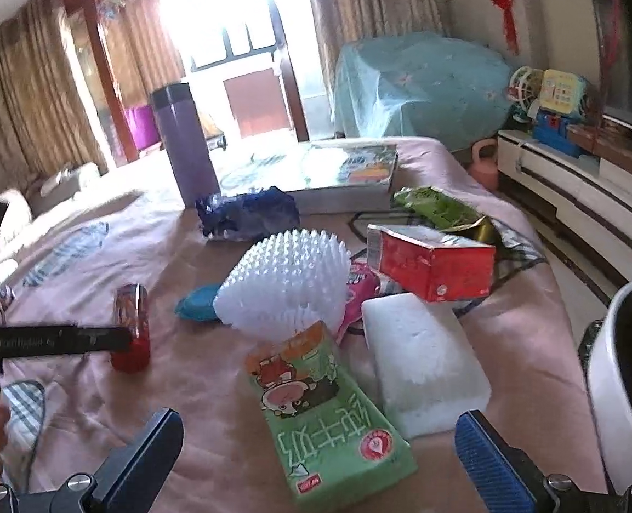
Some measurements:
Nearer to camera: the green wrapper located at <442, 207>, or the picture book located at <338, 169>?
The green wrapper

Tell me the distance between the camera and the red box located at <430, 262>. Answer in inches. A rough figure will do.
7 inches

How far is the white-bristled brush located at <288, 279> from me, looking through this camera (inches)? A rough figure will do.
7 inches

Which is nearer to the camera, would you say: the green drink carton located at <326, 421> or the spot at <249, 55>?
The green drink carton located at <326, 421>

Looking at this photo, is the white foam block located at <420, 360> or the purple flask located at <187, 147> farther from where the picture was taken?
The purple flask

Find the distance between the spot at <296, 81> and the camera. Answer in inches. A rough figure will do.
89 inches

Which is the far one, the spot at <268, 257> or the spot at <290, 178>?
The spot at <290, 178>

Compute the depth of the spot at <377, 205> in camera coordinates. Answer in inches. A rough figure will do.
14 inches

